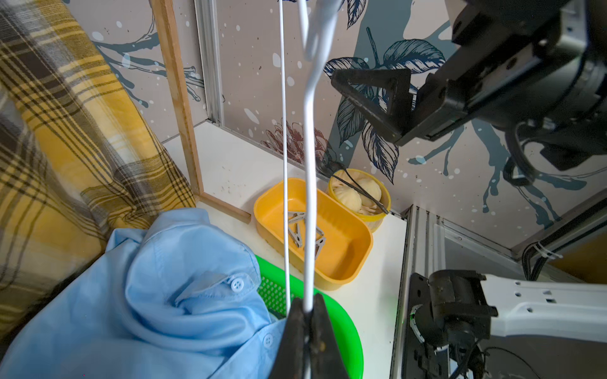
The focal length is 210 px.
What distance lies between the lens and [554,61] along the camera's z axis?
0.102 metres

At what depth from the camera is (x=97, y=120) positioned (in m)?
0.302

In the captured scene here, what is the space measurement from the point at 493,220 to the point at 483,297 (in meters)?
0.379

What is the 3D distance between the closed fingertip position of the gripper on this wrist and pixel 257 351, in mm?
178

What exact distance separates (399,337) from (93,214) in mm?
558

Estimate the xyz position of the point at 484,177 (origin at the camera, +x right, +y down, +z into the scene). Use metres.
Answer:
(0.445, -0.019, 0.519)

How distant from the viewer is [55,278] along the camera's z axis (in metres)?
0.223

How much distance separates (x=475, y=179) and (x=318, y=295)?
2.021ft

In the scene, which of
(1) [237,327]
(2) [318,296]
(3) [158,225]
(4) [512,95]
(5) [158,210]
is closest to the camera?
(2) [318,296]

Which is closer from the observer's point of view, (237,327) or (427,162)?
(237,327)

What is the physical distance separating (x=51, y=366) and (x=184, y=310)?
9.7 centimetres

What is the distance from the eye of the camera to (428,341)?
1.211 feet

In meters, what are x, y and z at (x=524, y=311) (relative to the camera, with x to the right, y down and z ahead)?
(0.281, 0.149, 0.268)

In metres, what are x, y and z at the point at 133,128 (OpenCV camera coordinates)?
(-0.261, -0.082, 0.328)

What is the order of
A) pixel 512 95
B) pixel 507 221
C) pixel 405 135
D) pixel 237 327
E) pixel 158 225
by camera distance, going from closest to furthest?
1. pixel 512 95
2. pixel 405 135
3. pixel 237 327
4. pixel 158 225
5. pixel 507 221

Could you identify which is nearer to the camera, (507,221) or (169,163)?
(169,163)

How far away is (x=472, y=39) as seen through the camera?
148 millimetres

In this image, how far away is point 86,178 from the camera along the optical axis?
31.4 centimetres

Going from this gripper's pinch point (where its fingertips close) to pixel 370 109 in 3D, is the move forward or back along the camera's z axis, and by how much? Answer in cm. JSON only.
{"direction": "forward", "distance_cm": 9.5}

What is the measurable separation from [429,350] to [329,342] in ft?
1.391

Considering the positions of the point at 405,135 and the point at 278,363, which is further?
the point at 405,135

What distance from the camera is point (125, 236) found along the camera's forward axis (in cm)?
27.3

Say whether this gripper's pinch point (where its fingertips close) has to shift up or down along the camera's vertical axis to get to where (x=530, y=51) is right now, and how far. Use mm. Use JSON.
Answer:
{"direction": "up", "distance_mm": 115}

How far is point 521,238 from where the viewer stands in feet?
1.828

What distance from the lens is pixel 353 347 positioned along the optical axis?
0.279 meters

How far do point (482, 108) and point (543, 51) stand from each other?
0.122 feet

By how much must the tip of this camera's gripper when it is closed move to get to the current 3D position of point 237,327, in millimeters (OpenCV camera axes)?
(-68, 90, 130)
